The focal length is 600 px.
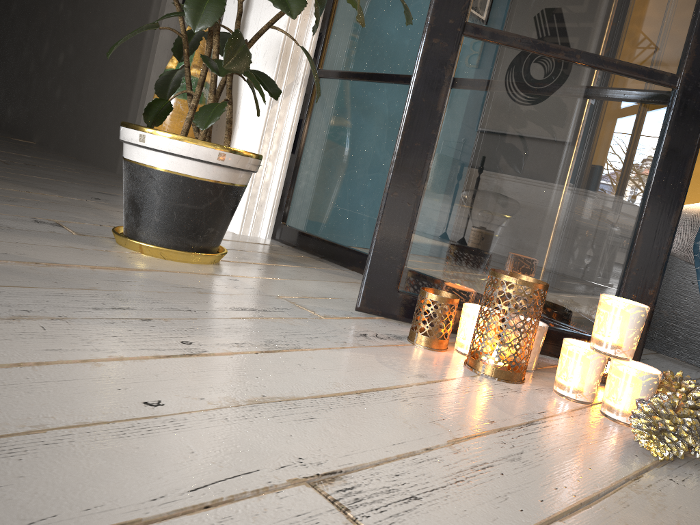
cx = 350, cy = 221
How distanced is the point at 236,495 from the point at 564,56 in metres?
1.12

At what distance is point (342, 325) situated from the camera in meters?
1.22

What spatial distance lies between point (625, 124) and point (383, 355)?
74cm

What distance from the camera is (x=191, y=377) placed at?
0.76 meters

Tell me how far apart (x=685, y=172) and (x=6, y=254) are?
140 centimetres

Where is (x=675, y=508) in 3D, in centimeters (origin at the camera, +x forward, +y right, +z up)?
(72, 39, -34)

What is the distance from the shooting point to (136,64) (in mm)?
3463

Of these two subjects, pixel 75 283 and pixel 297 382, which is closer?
pixel 297 382

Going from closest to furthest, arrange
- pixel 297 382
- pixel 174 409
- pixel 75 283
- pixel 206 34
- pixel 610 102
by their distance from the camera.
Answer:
pixel 174 409
pixel 297 382
pixel 75 283
pixel 610 102
pixel 206 34

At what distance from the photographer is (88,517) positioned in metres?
0.45

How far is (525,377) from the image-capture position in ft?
3.77

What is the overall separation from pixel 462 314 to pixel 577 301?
0.31 meters

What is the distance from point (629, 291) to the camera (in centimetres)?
133

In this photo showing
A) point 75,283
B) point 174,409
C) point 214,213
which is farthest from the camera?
point 214,213

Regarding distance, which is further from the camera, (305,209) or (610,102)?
(305,209)

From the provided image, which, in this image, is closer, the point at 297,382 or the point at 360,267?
the point at 297,382

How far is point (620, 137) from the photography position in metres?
1.32

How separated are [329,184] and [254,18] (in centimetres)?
71

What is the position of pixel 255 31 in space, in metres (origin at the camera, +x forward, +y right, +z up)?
(2.26, -0.35, 0.71)

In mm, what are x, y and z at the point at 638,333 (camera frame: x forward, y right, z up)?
(1019, 485, -189)

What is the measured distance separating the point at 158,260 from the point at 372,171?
80 centimetres

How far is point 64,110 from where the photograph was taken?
4.14m

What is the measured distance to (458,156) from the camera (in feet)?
4.31
